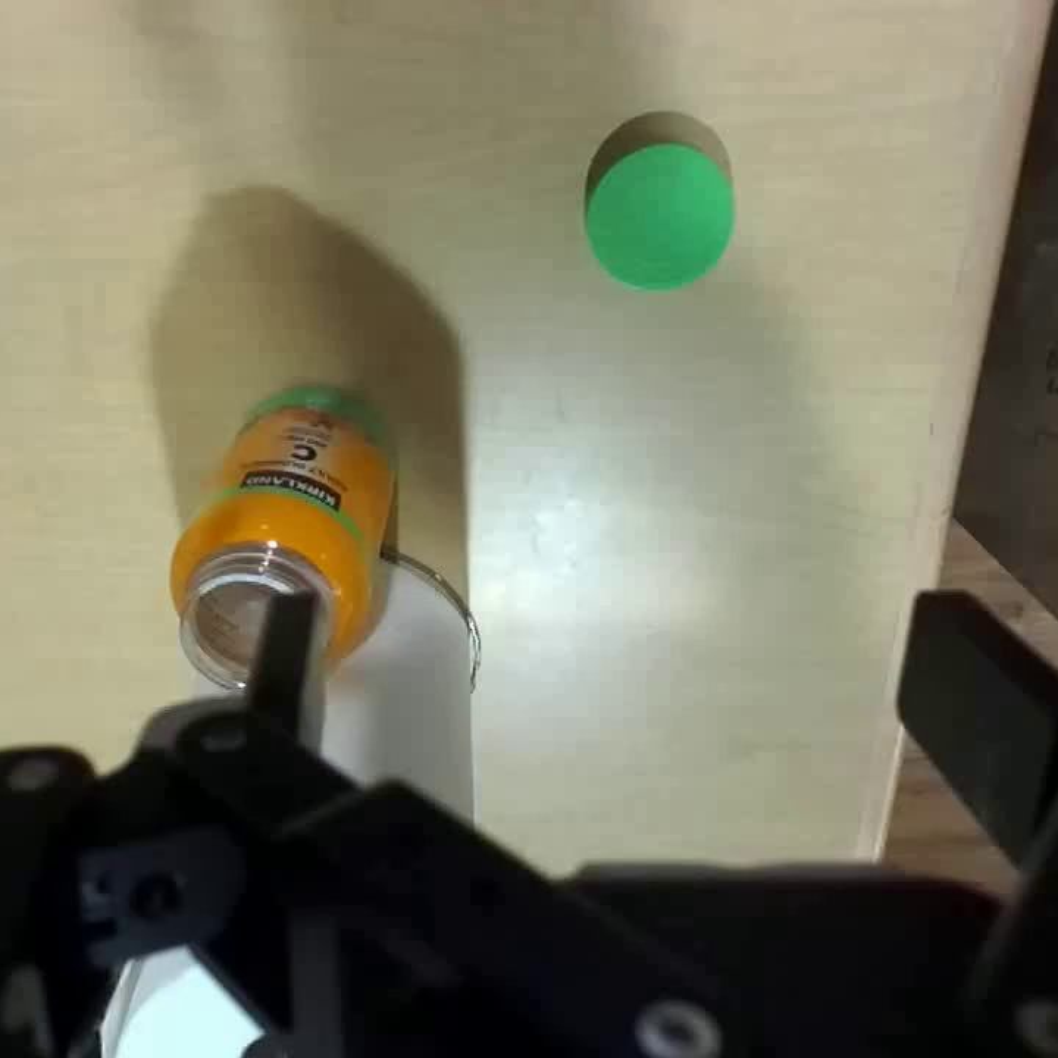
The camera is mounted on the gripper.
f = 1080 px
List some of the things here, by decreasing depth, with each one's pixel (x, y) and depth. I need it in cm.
- white cylindrical container: [397, 707]; 53.2 cm
- green bottle cap: [661, 215]; 51.2 cm
- orange vitamin bottle: [300, 500]; 47.2 cm

